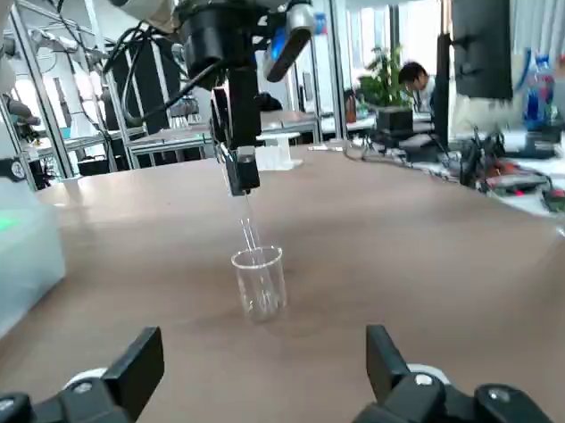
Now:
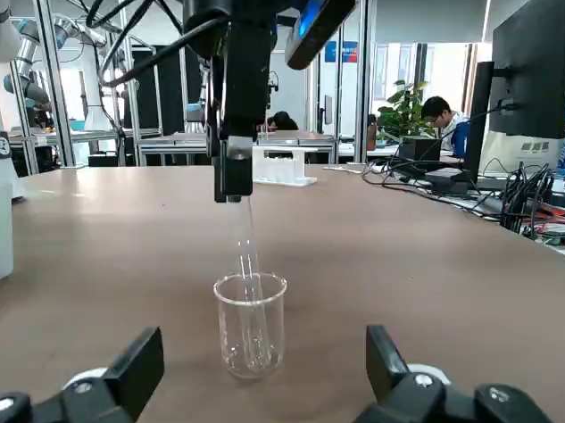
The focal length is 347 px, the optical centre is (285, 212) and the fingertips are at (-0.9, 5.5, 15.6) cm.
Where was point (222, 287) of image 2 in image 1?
[237, 259]
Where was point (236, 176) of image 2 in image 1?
[247, 176]
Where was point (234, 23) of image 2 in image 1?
[230, 68]
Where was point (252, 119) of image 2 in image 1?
[253, 133]
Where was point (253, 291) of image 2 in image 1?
[258, 259]
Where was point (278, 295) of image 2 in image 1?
[277, 259]
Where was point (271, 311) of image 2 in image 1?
[275, 271]
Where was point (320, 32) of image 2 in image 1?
[289, 55]
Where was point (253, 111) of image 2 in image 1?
[253, 127]
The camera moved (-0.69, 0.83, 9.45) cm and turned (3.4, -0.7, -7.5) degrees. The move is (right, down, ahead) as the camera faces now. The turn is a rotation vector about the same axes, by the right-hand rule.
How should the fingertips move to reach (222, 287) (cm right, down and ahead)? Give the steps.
Same point in image 1: (237, 259)
Lens distortion: small
Corrected for the turn = (237, 259) rotated by (-3.4, 0.7, 7.5) degrees = (234, 274)
Shift in y = 274 - 287 = -13 px
Pixels from centre = 274 - 212 = 62 px
Depth = (focal length * move down - pixels from centre * move ahead) / shift = (347 * 0.83 - 62 * 9.45) / (-13) = (288.01 - 585.9) / (-13) = -297.89 / (-13) = 22.9 cm
Right of the camera = (x - centre x) * depth / focal length = (222 - 285) * 22.9 / 347 = -4.2 cm
Down from the camera = (y - centre y) * depth / focal length = (287 - 212) * 22.9 / 347 = 4.9 cm
Offset = (right, down, depth) - fingertips = (-4.2, 4.9, 22.9) - (-0.9, 5.5, 15.6) = (-3.3, -0.6, 7.3) cm
Would the fingertips close on that exact spot? no
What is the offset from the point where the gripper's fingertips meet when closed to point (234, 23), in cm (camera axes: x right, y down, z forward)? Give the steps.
Same point in image 1: (230, 68)
Lens distortion: small
Corrected for the turn = (230, 68) rotated by (-3.4, 0.7, 7.5) degrees = (253, 86)
Shift in y = 86 - 23 = 63 px
Pixels from centre = 86 - 212 = -126 px
Depth = (focal length * move down - pixels from centre * move ahead) / shift = (347 * 0.83 - (-126) * 9.45) / 63 = (288.01 - (-1190.7)) / 63 = 1478.71 / 63 = 23.5 cm
Right of the camera ~ -3.5 cm
Down from the camera ~ -13.0 cm
Offset = (right, down, depth) - fingertips = (-3.5, -13.0, 23.5) - (-0.9, 5.5, 15.6) = (-2.6, -18.5, 7.9) cm
Would the fingertips close on that exact spot? no
